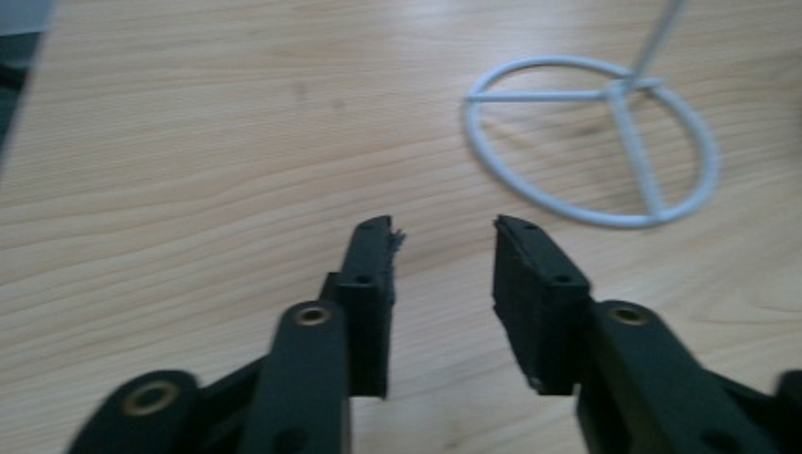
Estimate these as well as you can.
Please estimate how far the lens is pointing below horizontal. Approximately 54°.
